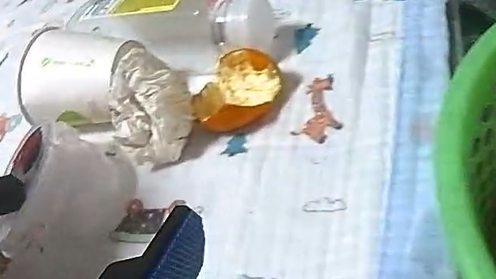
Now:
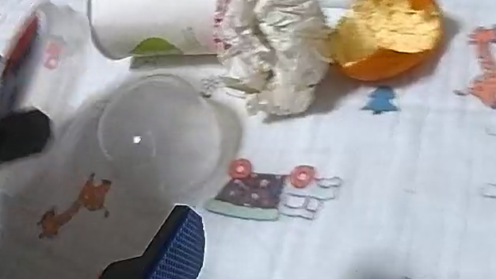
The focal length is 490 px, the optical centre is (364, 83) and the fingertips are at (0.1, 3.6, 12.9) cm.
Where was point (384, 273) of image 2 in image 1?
[229, 273]
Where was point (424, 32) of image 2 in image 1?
[269, 87]
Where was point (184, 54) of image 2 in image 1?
[92, 122]
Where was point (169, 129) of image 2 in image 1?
[83, 182]
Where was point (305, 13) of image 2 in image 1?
[164, 83]
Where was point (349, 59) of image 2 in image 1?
[206, 115]
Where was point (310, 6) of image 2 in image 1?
[169, 78]
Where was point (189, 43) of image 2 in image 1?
[95, 114]
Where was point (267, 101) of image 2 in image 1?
[149, 153]
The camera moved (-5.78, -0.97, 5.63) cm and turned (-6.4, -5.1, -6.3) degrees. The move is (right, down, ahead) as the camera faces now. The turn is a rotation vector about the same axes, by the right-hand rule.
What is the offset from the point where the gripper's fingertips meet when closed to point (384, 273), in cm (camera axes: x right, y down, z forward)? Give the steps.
In image 1: (229, 273)
Lens distortion: too large to triangulate
Depth ≈ 16.5 cm
Right of the camera ≈ 0.7 cm
Down from the camera ≈ 6.7 cm
Offset = (right, down, depth) − fingertips = (0.7, 6.7, 16.5) − (0.1, 3.6, 12.9) = (0.6, 3.1, 3.6) cm
Between the fingers? no
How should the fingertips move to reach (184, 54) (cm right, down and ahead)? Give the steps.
In image 1: (92, 122)
Lens distortion: too large to triangulate
Depth ≈ 24.9 cm
Right of the camera ≈ -9.6 cm
Down from the camera ≈ -1.6 cm
Offset = (right, down, depth) − fingertips = (-9.6, -1.6, 24.9) − (0.1, 3.6, 12.9) = (-9.7, -5.2, 12.0) cm
Between the fingers? no
